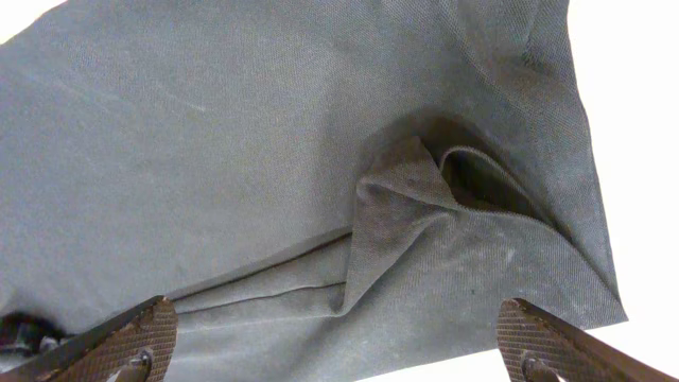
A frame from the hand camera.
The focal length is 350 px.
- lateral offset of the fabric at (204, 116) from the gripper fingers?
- Left: 0.077 m
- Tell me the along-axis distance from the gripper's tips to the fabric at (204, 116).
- 0.126 m
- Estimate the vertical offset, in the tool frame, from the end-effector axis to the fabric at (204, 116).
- Up: 0.027 m
